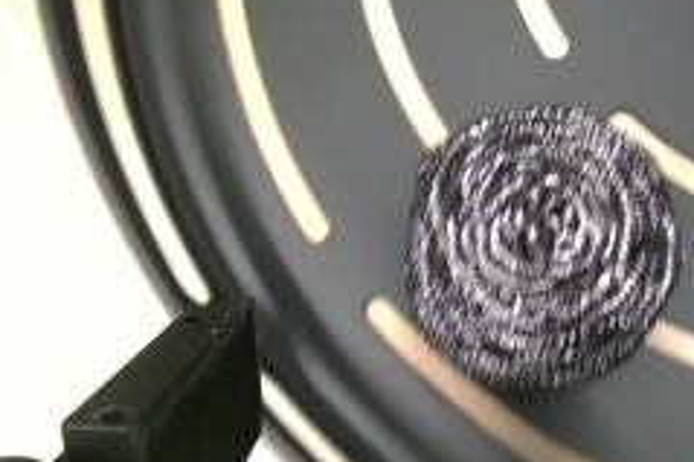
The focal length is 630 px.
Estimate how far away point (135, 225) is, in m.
0.175
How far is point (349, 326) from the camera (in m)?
0.168
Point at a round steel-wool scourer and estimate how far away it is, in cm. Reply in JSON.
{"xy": [544, 262], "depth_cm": 13.0}
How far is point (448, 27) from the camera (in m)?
0.172
